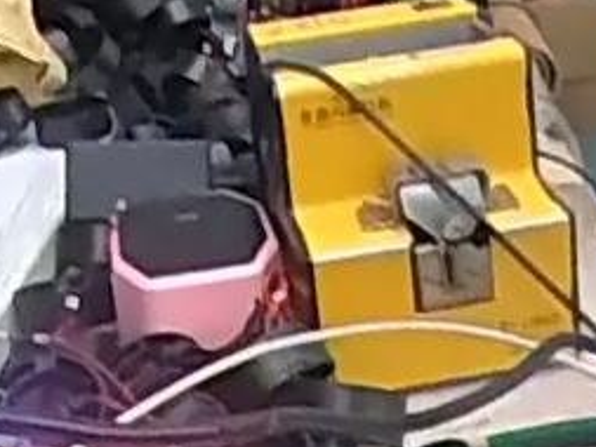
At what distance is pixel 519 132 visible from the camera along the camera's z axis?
711mm

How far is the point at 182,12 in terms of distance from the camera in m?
1.189

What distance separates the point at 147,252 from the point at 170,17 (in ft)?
1.454

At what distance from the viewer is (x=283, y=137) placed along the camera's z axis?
70.9 centimetres

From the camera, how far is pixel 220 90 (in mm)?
1013

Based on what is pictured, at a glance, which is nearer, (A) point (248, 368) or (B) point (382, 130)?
(A) point (248, 368)

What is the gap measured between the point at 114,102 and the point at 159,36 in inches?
5.32

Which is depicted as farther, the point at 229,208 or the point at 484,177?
the point at 229,208

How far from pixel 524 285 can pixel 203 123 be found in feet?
1.016

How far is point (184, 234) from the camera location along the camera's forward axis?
786mm

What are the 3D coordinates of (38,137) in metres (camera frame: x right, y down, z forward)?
(-0.180, -0.060, 1.003)

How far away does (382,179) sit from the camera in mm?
691

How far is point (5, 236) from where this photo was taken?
0.867 metres

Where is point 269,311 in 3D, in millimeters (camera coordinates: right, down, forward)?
(-14, 43, 717)

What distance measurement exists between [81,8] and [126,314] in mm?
516

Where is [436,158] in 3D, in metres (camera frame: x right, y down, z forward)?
(0.067, -0.031, 0.707)

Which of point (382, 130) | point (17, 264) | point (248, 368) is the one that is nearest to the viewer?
point (248, 368)

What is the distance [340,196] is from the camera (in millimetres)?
705

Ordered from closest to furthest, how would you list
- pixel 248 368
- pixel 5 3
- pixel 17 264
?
1. pixel 248 368
2. pixel 17 264
3. pixel 5 3

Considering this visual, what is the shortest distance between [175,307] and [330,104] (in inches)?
4.83

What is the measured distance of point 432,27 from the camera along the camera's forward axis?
0.770 m

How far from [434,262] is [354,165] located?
0.062 meters

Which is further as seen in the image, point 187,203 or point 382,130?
point 187,203
